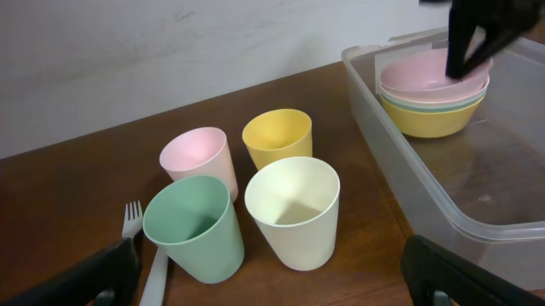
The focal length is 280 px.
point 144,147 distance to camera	50.6 cm
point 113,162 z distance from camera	48.6 cm
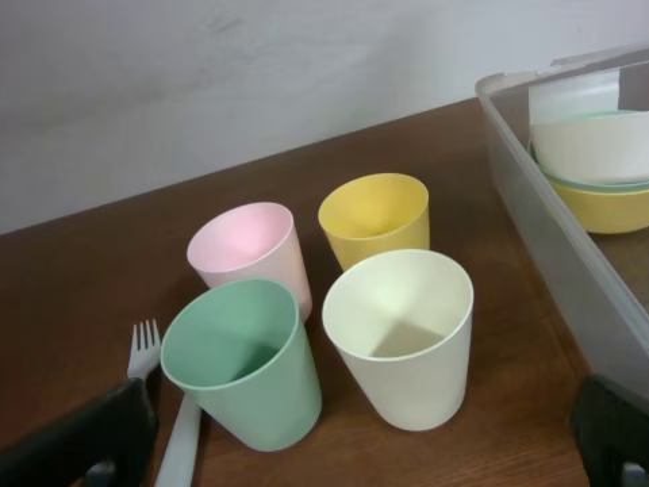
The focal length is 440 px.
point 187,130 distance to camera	59.0 cm
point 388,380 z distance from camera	20.7 cm
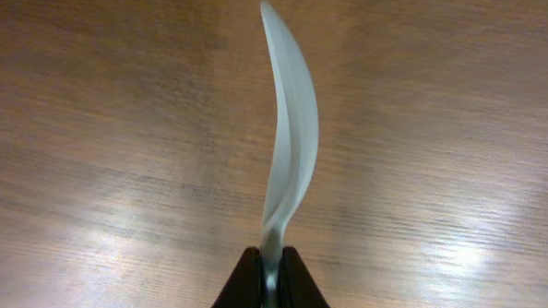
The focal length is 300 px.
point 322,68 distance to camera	11.0 cm
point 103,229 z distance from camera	14.4 cm
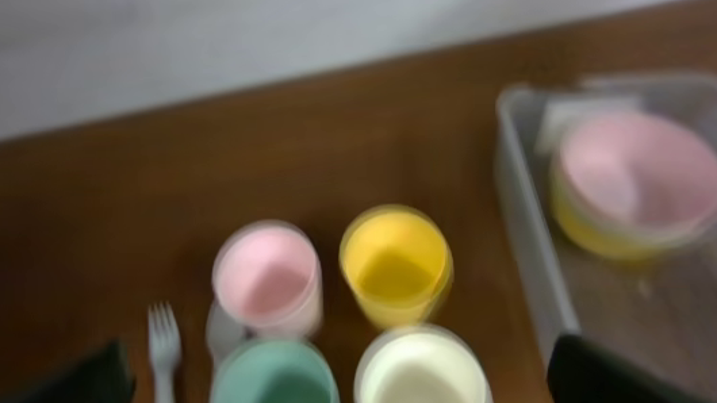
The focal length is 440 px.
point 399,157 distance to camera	47.5 cm
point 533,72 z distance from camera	53.0 cm
